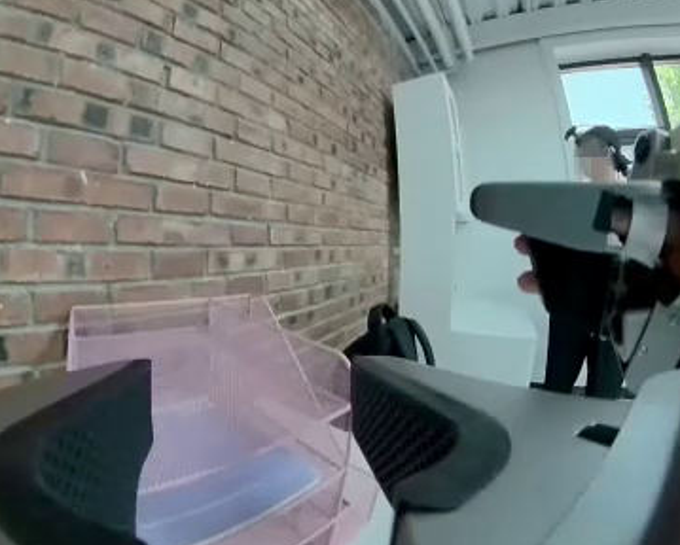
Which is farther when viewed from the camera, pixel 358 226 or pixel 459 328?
pixel 459 328

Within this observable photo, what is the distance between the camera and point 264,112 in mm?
603

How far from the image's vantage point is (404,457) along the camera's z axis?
0.076m

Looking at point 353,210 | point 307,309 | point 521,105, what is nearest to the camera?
point 307,309

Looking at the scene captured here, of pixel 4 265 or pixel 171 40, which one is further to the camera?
pixel 171 40

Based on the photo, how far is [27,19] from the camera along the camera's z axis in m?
0.142

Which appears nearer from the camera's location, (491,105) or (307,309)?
(307,309)

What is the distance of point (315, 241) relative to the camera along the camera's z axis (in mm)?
843

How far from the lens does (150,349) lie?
393 mm

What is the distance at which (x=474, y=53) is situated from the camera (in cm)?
199.3

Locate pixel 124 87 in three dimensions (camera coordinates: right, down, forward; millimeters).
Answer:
(-336, -293, 309)

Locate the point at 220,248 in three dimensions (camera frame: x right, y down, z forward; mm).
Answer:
(-237, -43, 538)

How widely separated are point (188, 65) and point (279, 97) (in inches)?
11.11

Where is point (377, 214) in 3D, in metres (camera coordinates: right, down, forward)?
(0.172, -0.251, 1.270)

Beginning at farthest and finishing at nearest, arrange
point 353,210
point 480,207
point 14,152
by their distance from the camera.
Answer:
1. point 353,210
2. point 14,152
3. point 480,207

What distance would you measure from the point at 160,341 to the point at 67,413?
442 mm

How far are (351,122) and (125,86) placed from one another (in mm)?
852

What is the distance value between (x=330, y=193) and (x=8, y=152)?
0.822 meters

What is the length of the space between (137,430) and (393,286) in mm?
1466

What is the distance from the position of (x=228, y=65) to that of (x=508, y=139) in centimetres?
223.9

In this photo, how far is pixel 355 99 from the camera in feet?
3.423

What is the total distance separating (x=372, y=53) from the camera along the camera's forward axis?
1.225 meters

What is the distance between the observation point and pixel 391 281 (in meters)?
1.466
